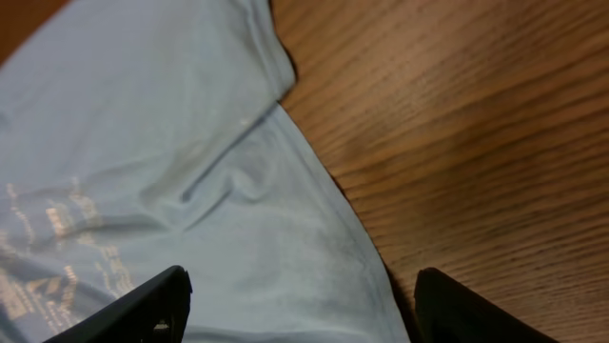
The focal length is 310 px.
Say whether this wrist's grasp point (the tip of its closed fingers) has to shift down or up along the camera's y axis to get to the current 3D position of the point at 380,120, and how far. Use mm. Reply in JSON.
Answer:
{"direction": "up", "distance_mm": 65}

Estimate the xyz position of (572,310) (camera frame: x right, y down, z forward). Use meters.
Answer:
(0.149, 0.077, 0.169)

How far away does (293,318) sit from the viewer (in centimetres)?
24.5

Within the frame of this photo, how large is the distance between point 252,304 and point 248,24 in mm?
217

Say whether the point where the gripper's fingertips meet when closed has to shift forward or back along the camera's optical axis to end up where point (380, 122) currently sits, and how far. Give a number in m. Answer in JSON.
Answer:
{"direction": "forward", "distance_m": 0.093}

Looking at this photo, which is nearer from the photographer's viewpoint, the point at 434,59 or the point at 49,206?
the point at 434,59

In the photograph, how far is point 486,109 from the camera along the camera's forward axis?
16.4cm

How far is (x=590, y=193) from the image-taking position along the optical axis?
0.155 m

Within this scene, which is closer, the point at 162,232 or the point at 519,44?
the point at 519,44

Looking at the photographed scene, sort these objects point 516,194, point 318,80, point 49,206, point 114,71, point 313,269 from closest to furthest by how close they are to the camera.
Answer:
1. point 516,194
2. point 318,80
3. point 313,269
4. point 114,71
5. point 49,206

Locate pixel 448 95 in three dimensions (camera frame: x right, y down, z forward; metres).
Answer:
(0.081, -0.041, 0.170)

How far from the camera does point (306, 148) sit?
210 millimetres

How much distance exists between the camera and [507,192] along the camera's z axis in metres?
0.169

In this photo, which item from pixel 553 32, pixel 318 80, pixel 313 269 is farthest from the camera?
pixel 313 269

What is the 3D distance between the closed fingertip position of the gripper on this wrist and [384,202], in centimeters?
11.6

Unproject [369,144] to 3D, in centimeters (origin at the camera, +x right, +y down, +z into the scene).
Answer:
(4.2, -1.6, 19.3)

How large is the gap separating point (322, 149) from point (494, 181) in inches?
4.01

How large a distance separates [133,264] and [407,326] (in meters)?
0.261

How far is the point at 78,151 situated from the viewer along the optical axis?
30.5 cm

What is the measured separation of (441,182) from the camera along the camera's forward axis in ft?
0.594

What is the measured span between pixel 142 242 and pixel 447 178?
10.81 inches

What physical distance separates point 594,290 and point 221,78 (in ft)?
0.845

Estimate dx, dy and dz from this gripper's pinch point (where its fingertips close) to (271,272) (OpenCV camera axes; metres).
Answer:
(-0.024, 0.045, 0.149)

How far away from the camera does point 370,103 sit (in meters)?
0.187

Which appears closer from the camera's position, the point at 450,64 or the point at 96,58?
the point at 450,64

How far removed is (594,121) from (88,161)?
1.259 ft

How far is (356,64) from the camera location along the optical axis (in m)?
0.186
